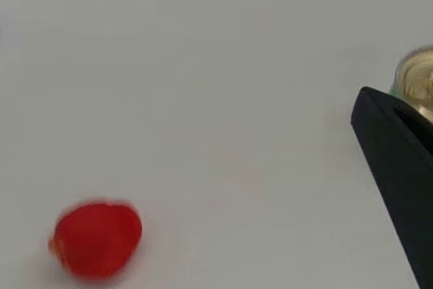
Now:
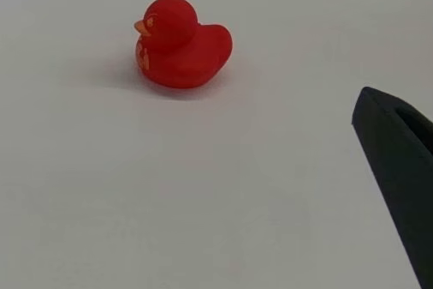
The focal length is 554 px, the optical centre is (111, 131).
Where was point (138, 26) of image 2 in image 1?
[51, 243]
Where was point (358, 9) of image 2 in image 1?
[246, 90]
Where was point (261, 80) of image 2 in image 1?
[175, 232]
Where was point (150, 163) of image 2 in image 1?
out of view
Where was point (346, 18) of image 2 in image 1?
[238, 109]
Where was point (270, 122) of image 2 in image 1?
out of view
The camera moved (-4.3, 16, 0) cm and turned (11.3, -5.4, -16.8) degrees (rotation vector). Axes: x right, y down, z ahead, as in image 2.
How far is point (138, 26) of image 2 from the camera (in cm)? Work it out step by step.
Match in image 1: (51, 243)
Lens distortion: small
Corrected for the turn = (51, 243) rotated by (-11.3, 5.4, 16.8) degrees = (53, 344)
Disparity in y = 344 - 26 = 318 px
Pixels from centre = 344 - 131 = 213 px
Depth = (focal length × move down - pixels from centre × move ahead) / disparity = (554 × 16 - 213 × 0) / 318 = (8864 - 0) / 318 = 8864 / 318 = 27.9 cm
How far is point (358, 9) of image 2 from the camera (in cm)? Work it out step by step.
Match in image 1: (246, 90)
Lens distortion: small
Corrected for the turn = (246, 90) rotated by (-11.3, 5.4, 16.8) degrees = (294, 249)
Disparity in y = 249 - 9 = 240 px
Pixels from centre = 249 - 131 = 118 px
Depth = (focal length × move down - pixels from centre × move ahead) / disparity = (554 × 16 - 118 × 0) / 240 = (8864 - 0) / 240 = 8864 / 240 = 36.9 cm
